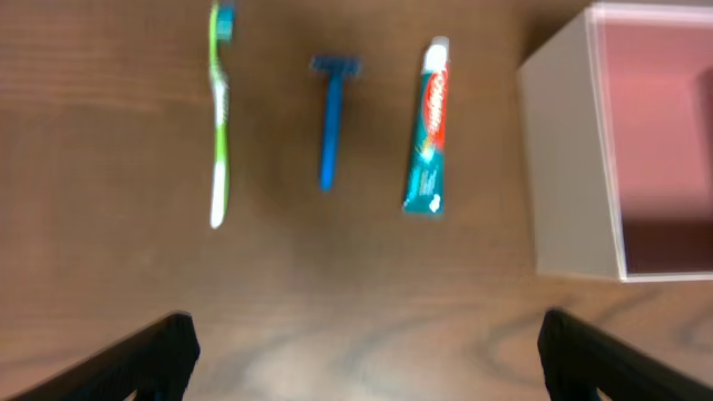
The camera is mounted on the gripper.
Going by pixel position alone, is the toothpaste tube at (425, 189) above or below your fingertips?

In the photo, the toothpaste tube at (425, 189) is above the fingertips.

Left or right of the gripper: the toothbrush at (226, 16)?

Left, no doubt.

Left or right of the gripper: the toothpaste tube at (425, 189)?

Right, no doubt.

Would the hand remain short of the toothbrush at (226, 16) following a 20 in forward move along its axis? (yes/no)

no

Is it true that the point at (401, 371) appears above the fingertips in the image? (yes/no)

No.

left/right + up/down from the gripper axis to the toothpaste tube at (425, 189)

It's 0.054 m right and 0.052 m down in the gripper's frame.

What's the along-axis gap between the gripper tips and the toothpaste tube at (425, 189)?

0.204 m along the approach axis.

